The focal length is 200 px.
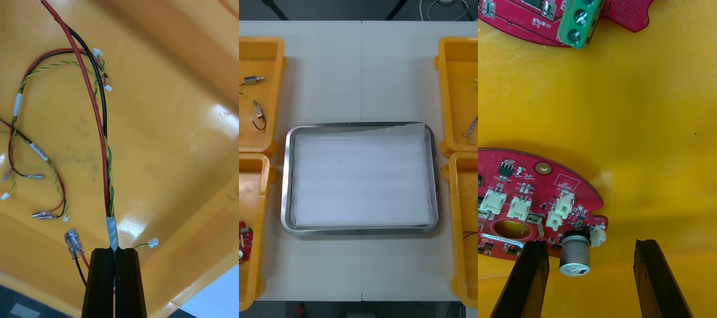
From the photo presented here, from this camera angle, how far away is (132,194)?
0.230 m

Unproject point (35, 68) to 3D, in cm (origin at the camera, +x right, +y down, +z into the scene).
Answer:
(-7.5, -8.5, 18.3)

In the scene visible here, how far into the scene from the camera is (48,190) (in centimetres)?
23.4

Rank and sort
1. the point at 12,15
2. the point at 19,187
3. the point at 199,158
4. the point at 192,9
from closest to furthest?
the point at 192,9 < the point at 12,15 < the point at 199,158 < the point at 19,187

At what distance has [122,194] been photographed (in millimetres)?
231

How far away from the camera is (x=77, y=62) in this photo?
179mm

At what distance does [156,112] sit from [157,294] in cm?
20.1

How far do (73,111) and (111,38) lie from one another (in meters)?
0.075

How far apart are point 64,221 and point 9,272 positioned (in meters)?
0.077

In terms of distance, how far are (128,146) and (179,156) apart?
5.6cm

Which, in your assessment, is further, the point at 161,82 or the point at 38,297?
the point at 38,297

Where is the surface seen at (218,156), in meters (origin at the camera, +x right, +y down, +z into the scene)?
(0.110, -0.002, 0.208)

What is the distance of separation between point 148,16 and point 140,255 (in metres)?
0.269

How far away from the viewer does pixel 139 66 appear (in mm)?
179

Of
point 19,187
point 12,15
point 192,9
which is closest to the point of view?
point 192,9

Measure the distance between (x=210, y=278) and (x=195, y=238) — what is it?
41 millimetres

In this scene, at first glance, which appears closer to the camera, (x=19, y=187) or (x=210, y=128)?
(x=210, y=128)

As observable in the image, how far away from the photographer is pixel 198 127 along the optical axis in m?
0.197

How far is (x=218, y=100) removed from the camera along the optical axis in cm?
18.6

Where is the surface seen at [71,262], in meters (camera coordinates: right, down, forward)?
(-0.058, 0.138, 0.260)

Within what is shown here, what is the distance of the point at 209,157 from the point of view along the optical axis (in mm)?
209

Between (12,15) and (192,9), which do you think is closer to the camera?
(192,9)

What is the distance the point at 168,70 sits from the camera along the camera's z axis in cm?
17.8
